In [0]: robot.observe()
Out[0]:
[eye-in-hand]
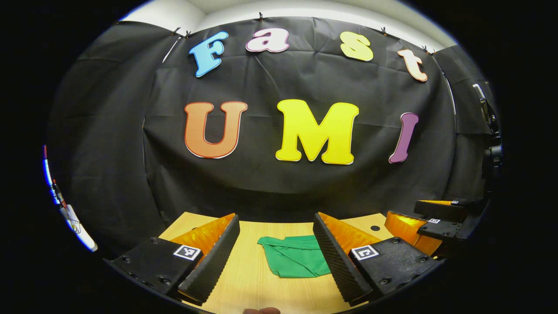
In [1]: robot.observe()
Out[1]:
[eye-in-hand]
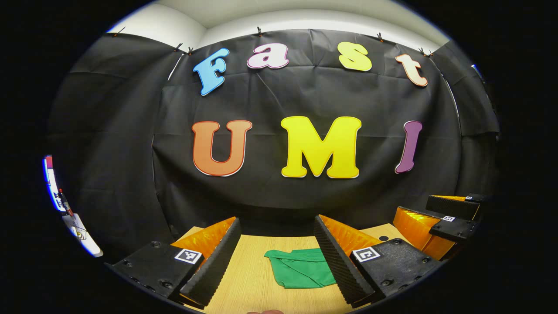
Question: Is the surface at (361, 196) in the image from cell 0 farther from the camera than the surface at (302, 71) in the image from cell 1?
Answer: yes

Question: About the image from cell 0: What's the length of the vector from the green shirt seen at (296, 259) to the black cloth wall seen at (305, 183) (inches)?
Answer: 13

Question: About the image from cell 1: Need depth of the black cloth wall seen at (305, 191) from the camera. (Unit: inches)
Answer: 20

